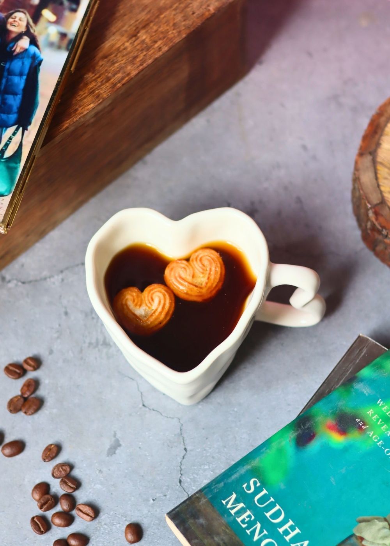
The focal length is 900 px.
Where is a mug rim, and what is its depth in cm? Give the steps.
Position in the image: (119, 330)
Edge pixels: (87, 284), (262, 300)
Size in the image = √((262 - 87)² + (300 - 284)²) = 176 px
Real size ≈ 8.6 cm
Distance = focal length · real size / size in the image = 900 · 8.6 / 176 = 44.0 cm
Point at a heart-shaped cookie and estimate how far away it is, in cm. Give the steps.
Position in the image: (144, 308)
Edge pixels: (114, 313), (174, 303)
Size in the image = √((174 - 114)² + (313 - 303)²) = 61 px
Real size ≈ 3.1 cm
Distance = focal length · real size / size in the image = 900 · 3.1 / 61 = 45.7 cm
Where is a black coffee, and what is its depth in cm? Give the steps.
Position in the image: (186, 315)
Edge pixels: (105, 274), (235, 323)
Size in the image = √((235 - 105)² + (323 - 274)²) = 139 px
Real size ≈ 7.2 cm
Distance = focal length · real size / size in the image = 900 · 7.2 / 139 = 46.6 cm
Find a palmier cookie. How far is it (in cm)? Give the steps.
Position in the image: (196, 275)
Edge pixels: (168, 285), (224, 266)
Size in the image = √((224 - 168)² + (285 - 266)²) = 59 px
Real size ≈ 3.1 cm
Distance = focal length · real size / size in the image = 900 · 3.1 / 59 = 47.3 cm
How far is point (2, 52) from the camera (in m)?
0.472
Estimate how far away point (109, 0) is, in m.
0.511
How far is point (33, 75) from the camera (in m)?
0.473
